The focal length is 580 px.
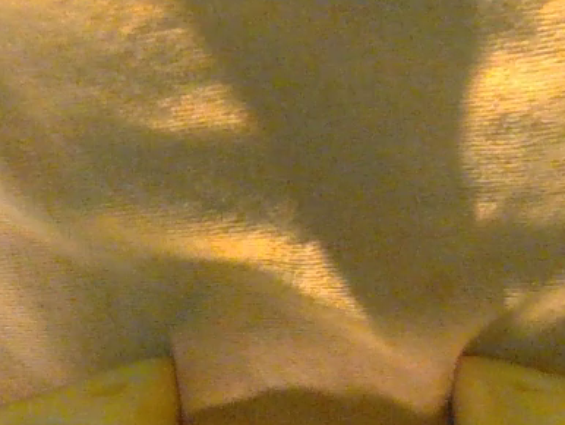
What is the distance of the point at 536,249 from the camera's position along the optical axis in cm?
7.6

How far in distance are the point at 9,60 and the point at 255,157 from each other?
0.034 meters

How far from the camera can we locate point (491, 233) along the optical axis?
0.251ft

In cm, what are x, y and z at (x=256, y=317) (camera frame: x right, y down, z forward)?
(-0.4, 1.5, 8.5)

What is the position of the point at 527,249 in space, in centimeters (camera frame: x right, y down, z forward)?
(3.3, 0.5, 7.6)

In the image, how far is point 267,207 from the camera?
0.254 feet

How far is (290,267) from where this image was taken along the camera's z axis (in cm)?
7.9

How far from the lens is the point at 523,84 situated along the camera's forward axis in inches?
2.75

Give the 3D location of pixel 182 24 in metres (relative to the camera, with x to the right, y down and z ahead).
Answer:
(-0.013, -0.024, 0.071)

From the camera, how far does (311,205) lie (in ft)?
0.254

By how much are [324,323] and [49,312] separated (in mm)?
43

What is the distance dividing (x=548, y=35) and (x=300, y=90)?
31mm

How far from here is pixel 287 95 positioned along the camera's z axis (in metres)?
0.073

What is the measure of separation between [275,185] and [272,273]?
0.012m

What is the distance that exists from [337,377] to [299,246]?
0.024m

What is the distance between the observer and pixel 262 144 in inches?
2.96

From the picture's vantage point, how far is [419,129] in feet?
0.242
